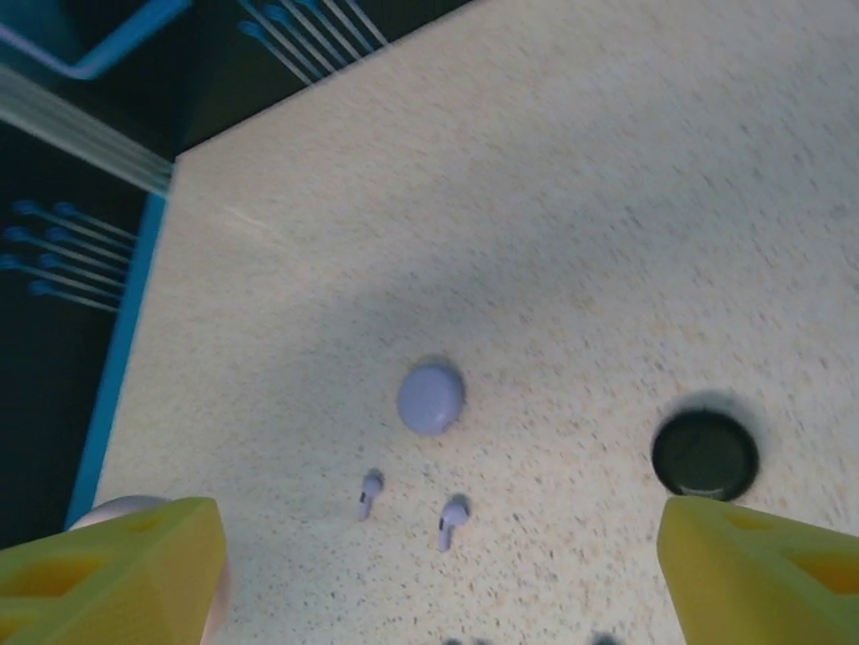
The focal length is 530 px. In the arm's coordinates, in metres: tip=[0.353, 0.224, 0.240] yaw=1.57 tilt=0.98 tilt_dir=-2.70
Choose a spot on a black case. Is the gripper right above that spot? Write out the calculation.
Black case: pixel (703, 454)
Going straight down, the gripper lands at: (678, 534)
Error right in the image ≈ 0.021 m
Error up in the image ≈ 0.036 m
Image right, in the arm's axes = (cos(yaw), sin(yaw)) = (cos(1.57), sin(1.57)) = (0.001, 1.000)
Image up, in the arm's axes = (-sin(yaw), cos(yaw)) = (-1.000, 0.001)
Move = error right · image right + error up · image up = 0.021 · (0.001, 1.000) + 0.036 · (-1.000, 0.001) = (-0.036, 0.021) m
Target = tip + move = (0.353, 0.224) + (-0.036, 0.021) = (0.317, 0.245) m
Length of the move = √((-0.036)² + 0.021²) = 0.042 m
Lined up (within 0.02 m)? 0.042 ≥ 0.02, so no
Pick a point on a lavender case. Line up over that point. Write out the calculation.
Lavender case: pixel (432, 397)
Going straight down, the gripper lands at: (678, 534)
Error right in the image ≈ -0.137 m
Error up in the image ≈ 0.090 m
Image right, in the arm's axes = (cos(yaw), sin(yaw)) = (cos(1.57), sin(1.57)) = (0.001, 1.000)
Image up, in the arm's axes = (-sin(yaw), cos(yaw)) = (-1.000, 0.001)
Move = error right · image right + error up · image up = -0.137 · (0.001, 1.000) + 0.090 · (-1.000, 0.001) = (-0.090, -0.137) m
Target = tip + move = (0.353, 0.224) + (-0.090, -0.137) = (0.263, 0.087) m
Length of the move = √((-0.090)² + (-0.137)²) = 0.164 m
Lined up before moving (within 0.02 m)? 0.164 ≥ 0.02, so no
